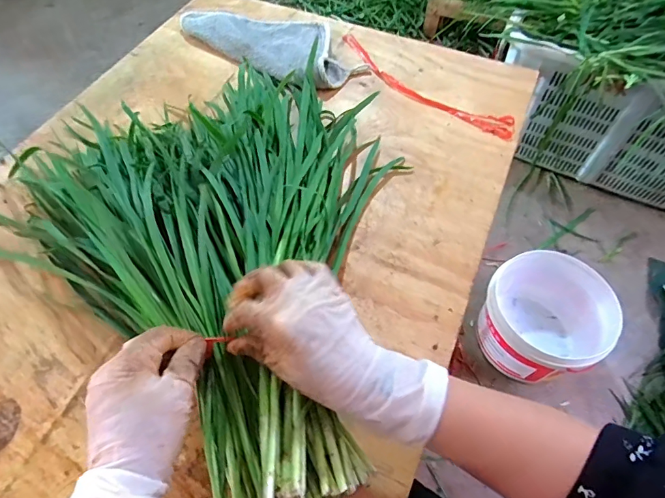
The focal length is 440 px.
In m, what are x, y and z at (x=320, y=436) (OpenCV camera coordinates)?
(-0.009, 0.137, 0.321)

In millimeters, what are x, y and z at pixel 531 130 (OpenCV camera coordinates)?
(558, -334, 1231)

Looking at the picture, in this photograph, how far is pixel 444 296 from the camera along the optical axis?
46.7cm

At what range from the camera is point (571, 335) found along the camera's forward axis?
100.6 cm

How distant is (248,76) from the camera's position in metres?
0.662

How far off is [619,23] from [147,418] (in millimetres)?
1229

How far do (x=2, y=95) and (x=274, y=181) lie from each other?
1.556m

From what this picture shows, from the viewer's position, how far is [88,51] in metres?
1.688

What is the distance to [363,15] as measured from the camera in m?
1.715

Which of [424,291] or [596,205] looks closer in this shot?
[424,291]

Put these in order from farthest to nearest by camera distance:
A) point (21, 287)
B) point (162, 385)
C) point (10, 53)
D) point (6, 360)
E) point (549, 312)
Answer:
point (10, 53)
point (549, 312)
point (21, 287)
point (6, 360)
point (162, 385)

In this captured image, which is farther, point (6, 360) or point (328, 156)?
point (328, 156)

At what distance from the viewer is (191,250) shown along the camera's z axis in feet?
1.280

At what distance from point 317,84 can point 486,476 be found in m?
0.537

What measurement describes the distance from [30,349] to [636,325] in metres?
1.197

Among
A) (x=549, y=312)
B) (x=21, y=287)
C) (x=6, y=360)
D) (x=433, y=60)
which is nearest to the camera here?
(x=6, y=360)

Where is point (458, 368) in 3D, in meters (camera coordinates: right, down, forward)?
(0.276, 0.263, 0.963)

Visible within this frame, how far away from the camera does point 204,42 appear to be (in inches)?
27.86

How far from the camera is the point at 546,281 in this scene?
0.995 m

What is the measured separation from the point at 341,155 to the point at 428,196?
122mm

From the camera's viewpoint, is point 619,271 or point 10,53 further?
point 10,53

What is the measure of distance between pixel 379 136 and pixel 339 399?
387 mm

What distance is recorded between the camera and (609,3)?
3.537ft
